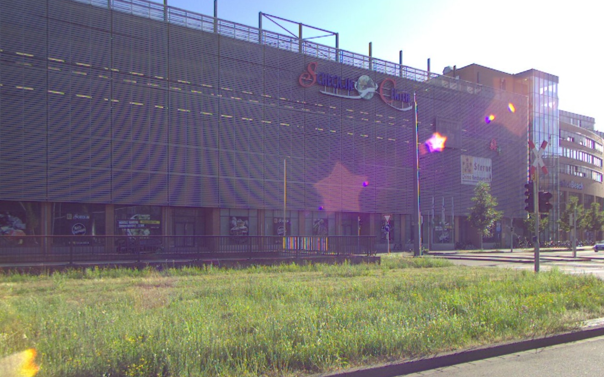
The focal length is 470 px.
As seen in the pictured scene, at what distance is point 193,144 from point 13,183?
1661cm

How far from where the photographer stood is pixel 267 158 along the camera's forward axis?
5219 cm

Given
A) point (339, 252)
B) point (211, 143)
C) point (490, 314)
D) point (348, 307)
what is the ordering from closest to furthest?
point (490, 314) → point (348, 307) → point (339, 252) → point (211, 143)

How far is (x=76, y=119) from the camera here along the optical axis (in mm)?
41407

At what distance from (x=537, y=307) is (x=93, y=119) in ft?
138

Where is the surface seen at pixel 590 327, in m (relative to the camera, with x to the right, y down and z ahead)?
(4.70, 2.19, 7.92)

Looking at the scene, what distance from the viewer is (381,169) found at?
62334mm

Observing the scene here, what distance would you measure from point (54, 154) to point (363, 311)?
3925cm

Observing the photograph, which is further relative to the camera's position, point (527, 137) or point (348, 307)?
point (527, 137)

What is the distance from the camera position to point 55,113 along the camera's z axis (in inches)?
1596

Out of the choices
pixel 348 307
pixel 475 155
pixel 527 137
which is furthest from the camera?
pixel 475 155

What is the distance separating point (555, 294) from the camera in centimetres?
1043

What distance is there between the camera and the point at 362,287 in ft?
39.8

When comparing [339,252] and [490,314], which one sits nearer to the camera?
[490,314]

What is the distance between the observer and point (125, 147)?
43624 mm

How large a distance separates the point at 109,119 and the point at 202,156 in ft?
30.9

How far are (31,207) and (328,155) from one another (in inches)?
1275

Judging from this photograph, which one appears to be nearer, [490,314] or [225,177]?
[490,314]

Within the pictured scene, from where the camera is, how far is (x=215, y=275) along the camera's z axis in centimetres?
1648

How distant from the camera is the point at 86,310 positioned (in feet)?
24.7

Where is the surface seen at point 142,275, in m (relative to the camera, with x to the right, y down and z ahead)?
(-5.41, 2.83, 15.54)

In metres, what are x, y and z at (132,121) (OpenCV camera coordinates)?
(-16.14, -6.05, 44.66)

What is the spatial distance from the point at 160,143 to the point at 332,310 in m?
40.8
